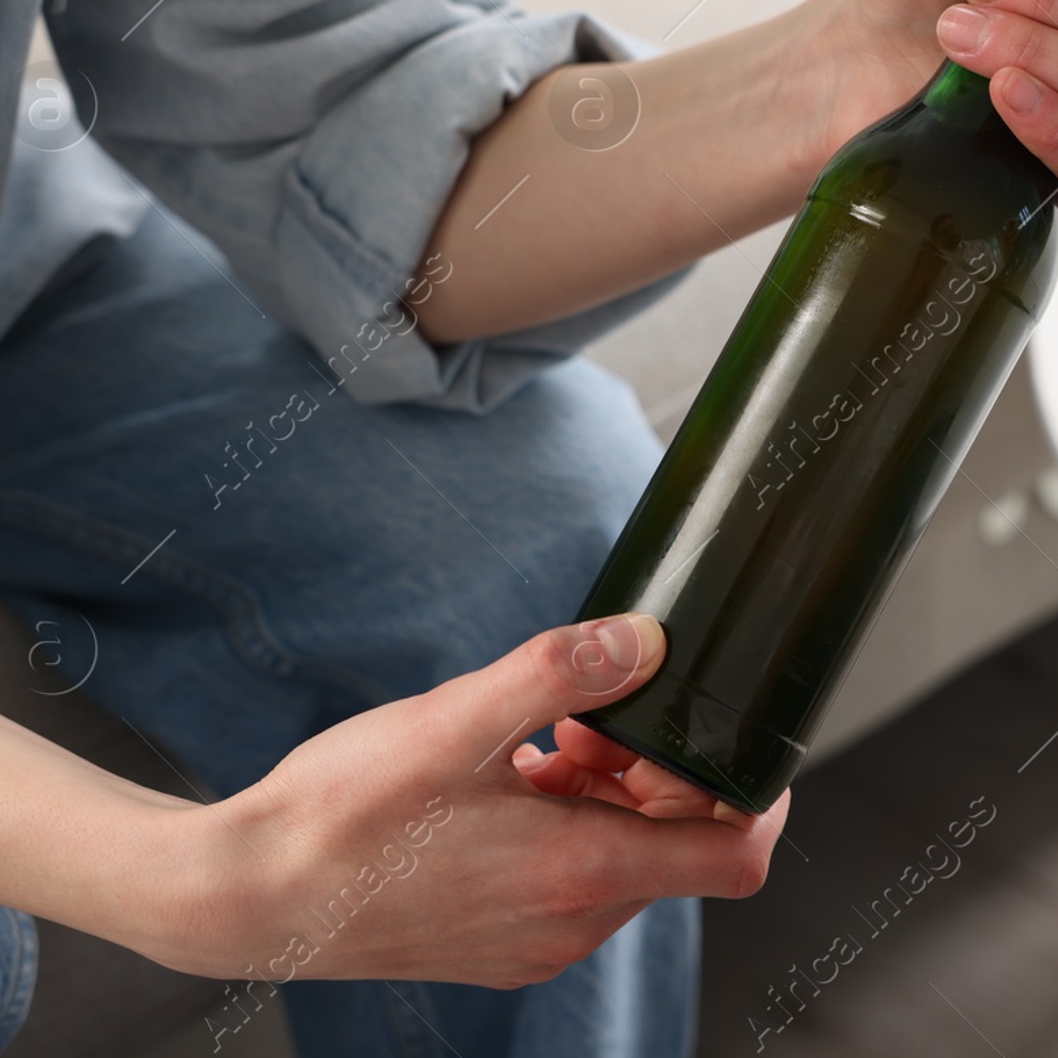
- Say which is more distant from the camera: the green glass bottle or the sleeve cuff at 399,208. Tell me briefly.
- The sleeve cuff.
- Please give distance of the sleeve cuff at 399,208 from the green glass bottle at 840,413. Answer in a sentence.
- That's roughly 24.4 cm.
